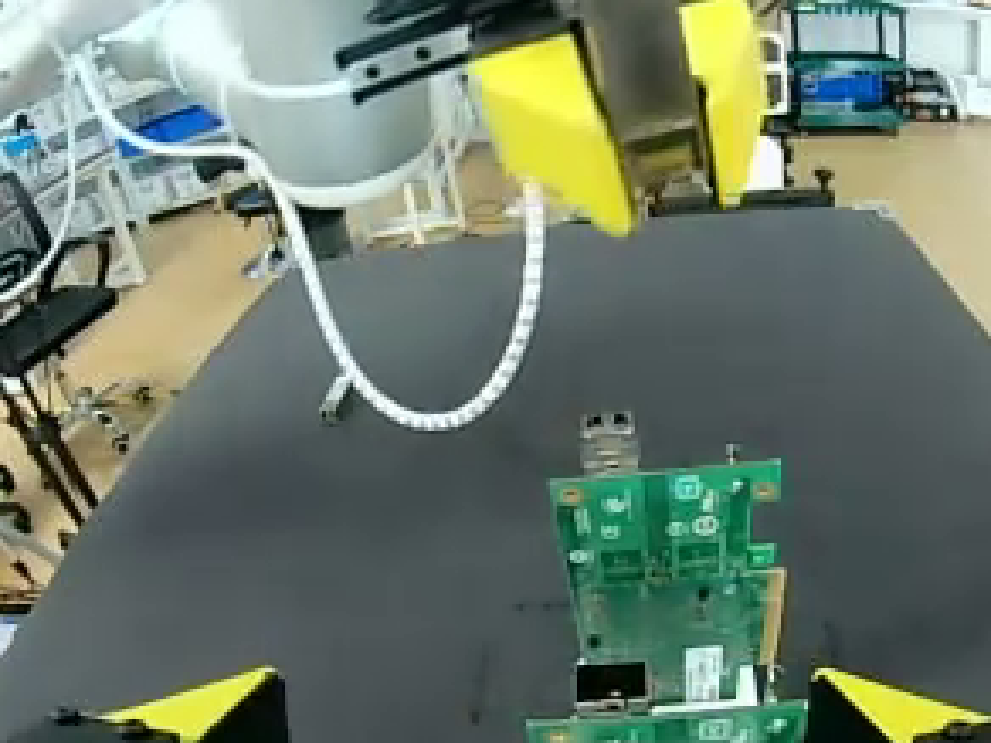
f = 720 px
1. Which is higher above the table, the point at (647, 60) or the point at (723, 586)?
The point at (647, 60).
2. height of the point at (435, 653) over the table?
0.0 centimetres.
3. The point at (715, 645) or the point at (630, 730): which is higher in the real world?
The point at (630, 730).
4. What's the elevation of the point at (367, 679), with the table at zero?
0.0 centimetres.
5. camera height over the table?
27.5 centimetres.
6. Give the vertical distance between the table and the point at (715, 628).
7.8 centimetres.
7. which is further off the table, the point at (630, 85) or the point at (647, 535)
The point at (630, 85).
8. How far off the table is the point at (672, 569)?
11.1 centimetres.
